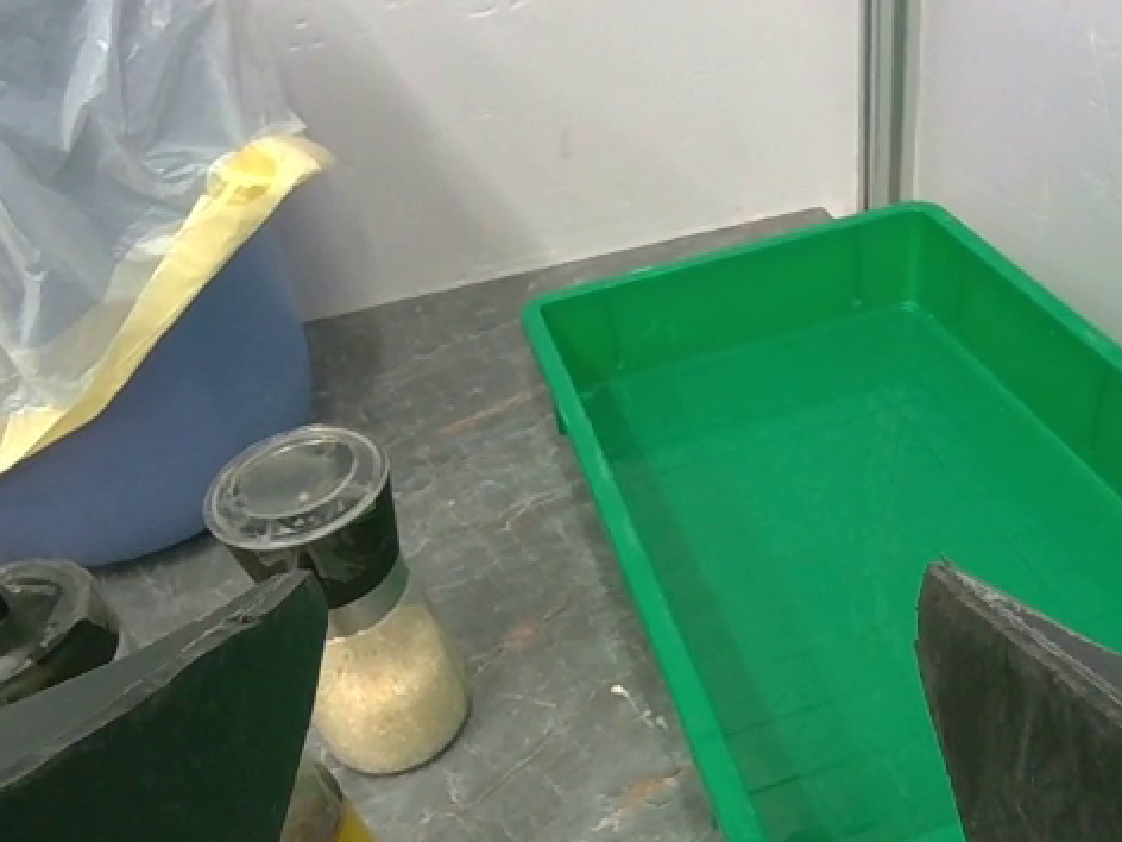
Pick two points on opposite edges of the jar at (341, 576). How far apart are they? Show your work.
Real size ≈ 13.9 cm
Edges: (269, 438), (434, 754)
Size in the image = √((434 − 269)² + (754 − 438)²) = 356 px
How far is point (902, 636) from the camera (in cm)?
42.6
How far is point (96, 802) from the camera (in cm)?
8.6
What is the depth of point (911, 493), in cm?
49.1
